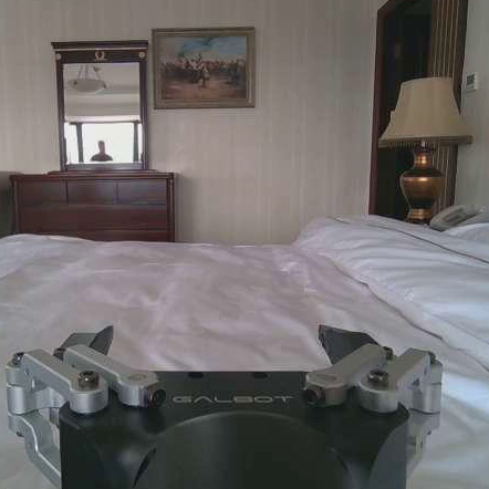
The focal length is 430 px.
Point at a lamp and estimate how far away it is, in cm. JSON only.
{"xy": [426, 114], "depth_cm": 208.2}
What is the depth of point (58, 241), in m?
1.482
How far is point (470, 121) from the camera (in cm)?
217.4
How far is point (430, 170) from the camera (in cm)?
216.9
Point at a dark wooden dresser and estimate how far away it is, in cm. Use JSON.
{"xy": [96, 206], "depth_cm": 306.9}
